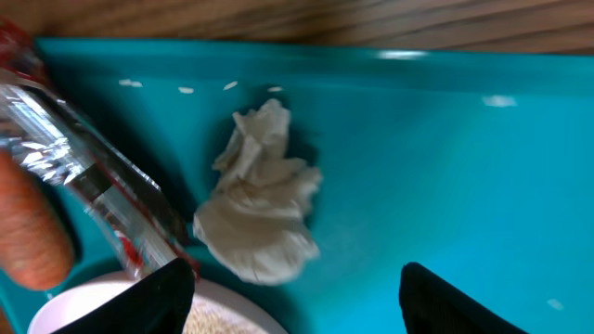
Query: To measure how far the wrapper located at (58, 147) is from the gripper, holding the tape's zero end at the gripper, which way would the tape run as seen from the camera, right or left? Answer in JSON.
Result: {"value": "left"}
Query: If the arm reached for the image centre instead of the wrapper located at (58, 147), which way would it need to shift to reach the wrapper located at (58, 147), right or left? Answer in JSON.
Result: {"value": "left"}
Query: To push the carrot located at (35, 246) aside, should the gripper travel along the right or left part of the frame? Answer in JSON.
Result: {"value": "left"}
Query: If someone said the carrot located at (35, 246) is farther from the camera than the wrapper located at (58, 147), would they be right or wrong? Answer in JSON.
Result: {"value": "right"}
